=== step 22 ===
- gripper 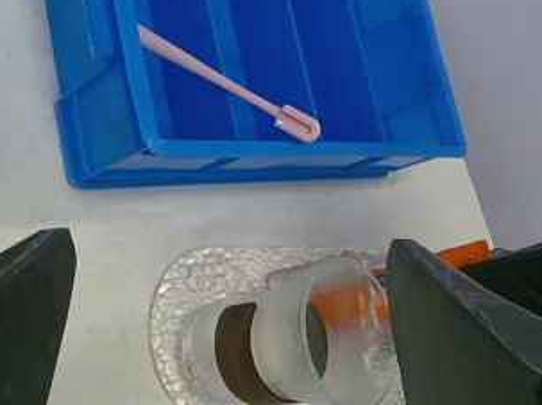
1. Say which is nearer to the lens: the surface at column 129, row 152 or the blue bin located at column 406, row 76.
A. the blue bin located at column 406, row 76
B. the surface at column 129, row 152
B. the surface at column 129, row 152
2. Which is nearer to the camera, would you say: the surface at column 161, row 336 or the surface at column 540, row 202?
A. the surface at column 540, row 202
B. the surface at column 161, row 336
B. the surface at column 161, row 336
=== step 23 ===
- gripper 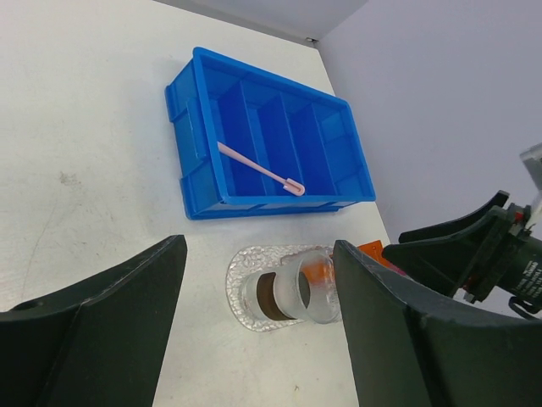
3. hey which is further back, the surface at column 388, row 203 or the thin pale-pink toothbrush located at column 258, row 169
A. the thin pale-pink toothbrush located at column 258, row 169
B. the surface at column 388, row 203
B. the surface at column 388, row 203
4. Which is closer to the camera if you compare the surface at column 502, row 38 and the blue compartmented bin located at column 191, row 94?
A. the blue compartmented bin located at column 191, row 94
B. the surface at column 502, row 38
A. the blue compartmented bin located at column 191, row 94
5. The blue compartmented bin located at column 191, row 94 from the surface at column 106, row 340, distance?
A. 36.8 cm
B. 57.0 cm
A. 36.8 cm
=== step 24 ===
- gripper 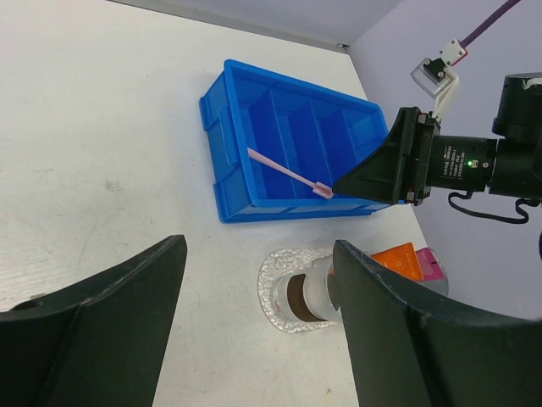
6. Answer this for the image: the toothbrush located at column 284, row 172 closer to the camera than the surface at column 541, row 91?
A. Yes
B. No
B. No
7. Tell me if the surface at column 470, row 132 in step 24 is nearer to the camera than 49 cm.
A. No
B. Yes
A. No
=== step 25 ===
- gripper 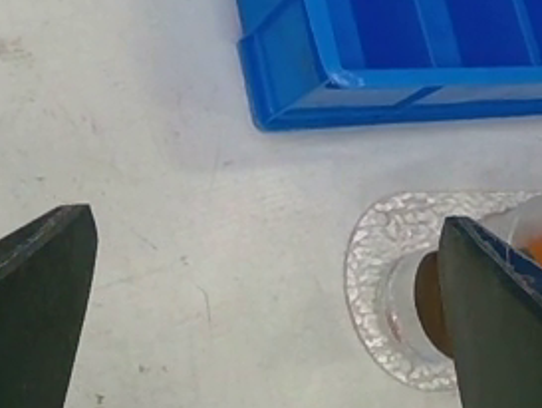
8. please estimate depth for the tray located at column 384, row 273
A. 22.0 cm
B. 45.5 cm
B. 45.5 cm
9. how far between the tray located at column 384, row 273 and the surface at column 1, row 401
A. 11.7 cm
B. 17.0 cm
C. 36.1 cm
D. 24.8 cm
C. 36.1 cm
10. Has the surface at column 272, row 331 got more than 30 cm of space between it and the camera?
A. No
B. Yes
B. Yes
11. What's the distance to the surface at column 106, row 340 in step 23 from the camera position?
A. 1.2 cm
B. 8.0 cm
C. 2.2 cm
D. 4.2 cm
B. 8.0 cm
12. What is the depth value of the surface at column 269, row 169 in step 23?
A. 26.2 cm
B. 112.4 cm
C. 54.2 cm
C. 54.2 cm
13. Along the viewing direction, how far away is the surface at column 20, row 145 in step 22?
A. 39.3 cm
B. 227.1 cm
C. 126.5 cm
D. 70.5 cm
A. 39.3 cm
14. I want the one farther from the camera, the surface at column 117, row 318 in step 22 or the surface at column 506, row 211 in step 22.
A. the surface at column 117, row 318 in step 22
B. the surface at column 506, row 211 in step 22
B. the surface at column 506, row 211 in step 22
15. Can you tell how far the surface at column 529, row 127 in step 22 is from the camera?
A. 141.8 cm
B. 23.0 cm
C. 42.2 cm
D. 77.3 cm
D. 77.3 cm
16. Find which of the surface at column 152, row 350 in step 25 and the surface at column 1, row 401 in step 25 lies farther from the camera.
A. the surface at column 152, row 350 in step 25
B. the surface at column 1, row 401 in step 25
A. the surface at column 152, row 350 in step 25
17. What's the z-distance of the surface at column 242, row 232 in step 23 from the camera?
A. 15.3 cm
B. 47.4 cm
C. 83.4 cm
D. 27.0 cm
B. 47.4 cm
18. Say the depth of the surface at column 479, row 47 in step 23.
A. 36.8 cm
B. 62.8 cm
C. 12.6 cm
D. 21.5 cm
B. 62.8 cm
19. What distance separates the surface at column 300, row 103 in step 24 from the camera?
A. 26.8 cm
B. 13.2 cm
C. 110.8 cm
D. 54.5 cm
D. 54.5 cm
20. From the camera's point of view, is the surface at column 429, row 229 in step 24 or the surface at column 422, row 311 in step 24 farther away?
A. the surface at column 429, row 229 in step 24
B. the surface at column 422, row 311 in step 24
A. the surface at column 429, row 229 in step 24
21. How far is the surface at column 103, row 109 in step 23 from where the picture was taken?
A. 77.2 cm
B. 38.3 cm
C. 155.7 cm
B. 38.3 cm
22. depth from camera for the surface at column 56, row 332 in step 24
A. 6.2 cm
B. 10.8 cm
A. 6.2 cm
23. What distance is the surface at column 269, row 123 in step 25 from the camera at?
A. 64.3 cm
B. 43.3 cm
B. 43.3 cm
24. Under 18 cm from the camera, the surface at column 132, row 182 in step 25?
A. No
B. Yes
A. No
